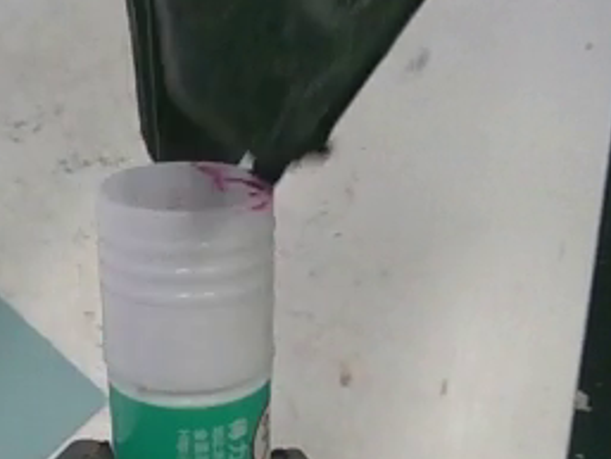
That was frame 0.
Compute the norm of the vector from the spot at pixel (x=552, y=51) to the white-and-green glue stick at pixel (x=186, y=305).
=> 0.484 m
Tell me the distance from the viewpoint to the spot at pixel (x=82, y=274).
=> 0.428 m
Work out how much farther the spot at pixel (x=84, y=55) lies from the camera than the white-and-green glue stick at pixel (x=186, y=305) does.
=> 0.386 m
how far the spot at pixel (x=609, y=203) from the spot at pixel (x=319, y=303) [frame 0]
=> 0.162 m
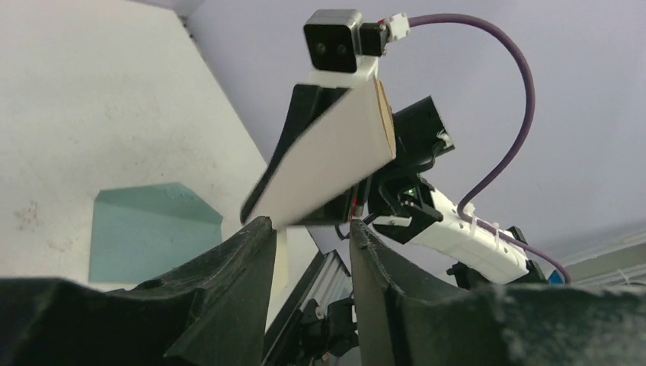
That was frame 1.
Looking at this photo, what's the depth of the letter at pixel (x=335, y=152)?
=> 0.209 m
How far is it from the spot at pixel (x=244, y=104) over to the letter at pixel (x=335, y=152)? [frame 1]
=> 0.736 m
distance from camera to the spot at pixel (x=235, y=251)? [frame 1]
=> 0.099 m
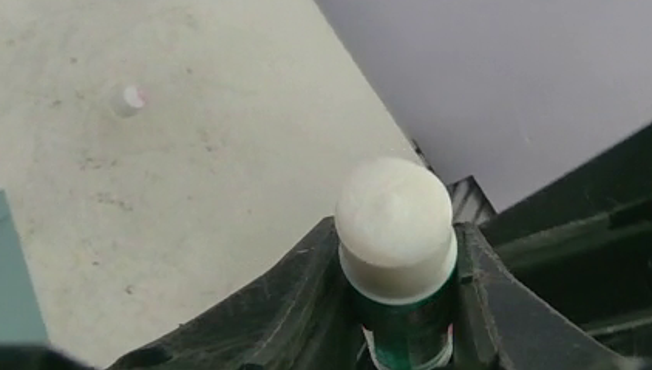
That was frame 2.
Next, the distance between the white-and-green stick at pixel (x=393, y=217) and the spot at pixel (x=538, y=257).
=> 0.085 m
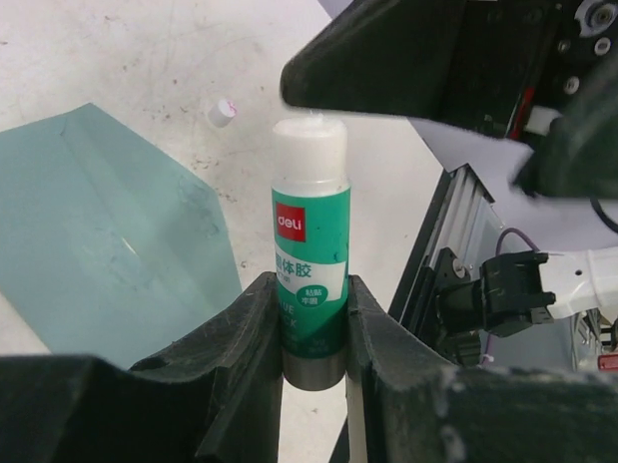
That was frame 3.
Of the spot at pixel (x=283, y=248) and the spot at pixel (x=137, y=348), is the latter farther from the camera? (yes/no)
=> Yes
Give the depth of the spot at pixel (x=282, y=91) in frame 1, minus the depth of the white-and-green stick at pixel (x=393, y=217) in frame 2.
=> 0.744 m
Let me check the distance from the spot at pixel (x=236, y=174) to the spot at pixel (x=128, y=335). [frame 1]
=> 0.695 m
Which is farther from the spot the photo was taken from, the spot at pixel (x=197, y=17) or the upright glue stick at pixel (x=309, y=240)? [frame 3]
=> The spot at pixel (x=197, y=17)
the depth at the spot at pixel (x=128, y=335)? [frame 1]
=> 0.044 m
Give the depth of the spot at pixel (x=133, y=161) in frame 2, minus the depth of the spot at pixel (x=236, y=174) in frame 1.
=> -0.156 m
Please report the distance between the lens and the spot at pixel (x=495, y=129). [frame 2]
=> 0.836 m
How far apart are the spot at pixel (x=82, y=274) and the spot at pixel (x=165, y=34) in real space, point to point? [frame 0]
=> 0.355 m
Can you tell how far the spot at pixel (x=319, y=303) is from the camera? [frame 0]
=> 0.445 m
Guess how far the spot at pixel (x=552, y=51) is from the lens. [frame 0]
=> 0.560 m
